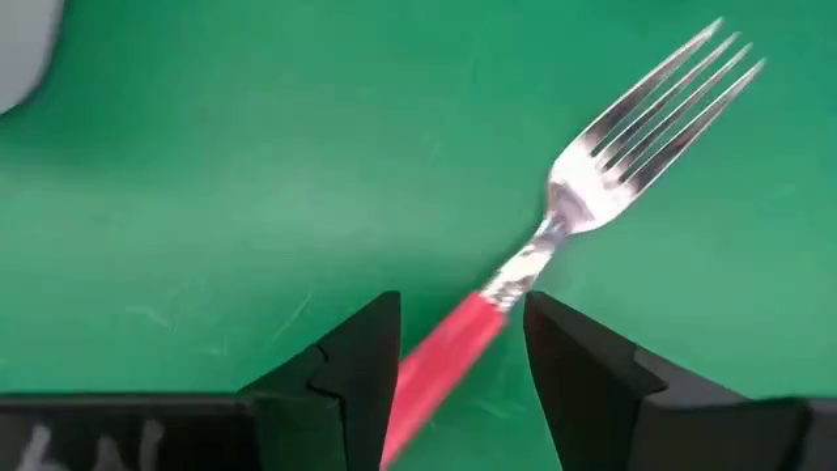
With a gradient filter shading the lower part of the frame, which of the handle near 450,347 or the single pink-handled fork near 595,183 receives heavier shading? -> The handle.
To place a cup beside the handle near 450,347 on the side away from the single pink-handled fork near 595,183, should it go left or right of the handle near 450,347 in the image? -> Left.
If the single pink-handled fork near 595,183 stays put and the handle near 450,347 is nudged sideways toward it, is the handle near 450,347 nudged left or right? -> Right.
